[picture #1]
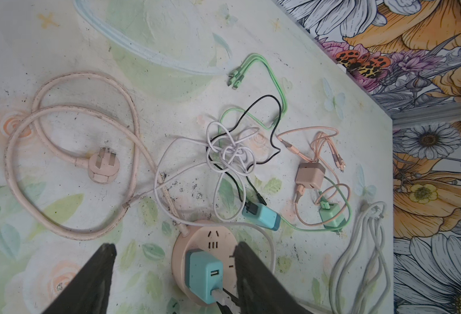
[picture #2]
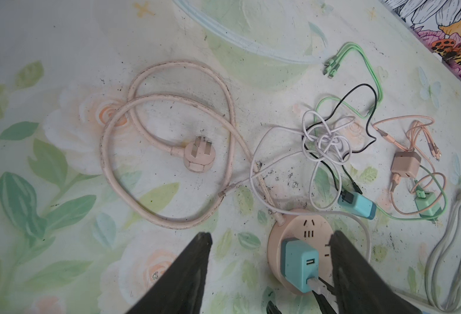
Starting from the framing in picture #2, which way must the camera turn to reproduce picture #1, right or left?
right

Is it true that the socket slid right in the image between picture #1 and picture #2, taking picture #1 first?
yes

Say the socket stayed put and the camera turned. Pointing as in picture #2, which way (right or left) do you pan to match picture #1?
right

